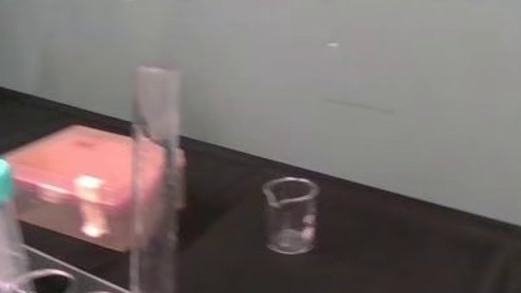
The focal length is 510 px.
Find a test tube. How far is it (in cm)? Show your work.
Location: (156, 122)
Edges: (132, 200), (176, 201)
Apparent size = sqrt((176 - 132)^2 + (201 - 200)^2) = 44 px
Physical size: about 1.7 cm
Distance = focal length * physical size / apparent size = 510 * 1.7 / 44 = 19.7 cm
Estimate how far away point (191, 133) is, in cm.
96.8
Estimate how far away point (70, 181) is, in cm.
37.2
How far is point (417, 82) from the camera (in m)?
0.731
